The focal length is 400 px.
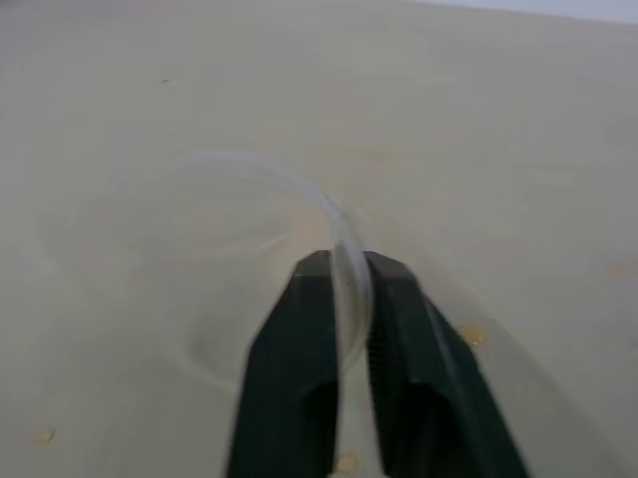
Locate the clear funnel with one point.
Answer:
[299,184]

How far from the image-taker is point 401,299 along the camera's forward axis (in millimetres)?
71

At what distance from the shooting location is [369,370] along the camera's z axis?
7.9 centimetres

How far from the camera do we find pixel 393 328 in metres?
0.068

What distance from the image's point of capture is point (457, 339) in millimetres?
67

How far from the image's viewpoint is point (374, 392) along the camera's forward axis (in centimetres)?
7.6

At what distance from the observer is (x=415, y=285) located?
2.97 inches
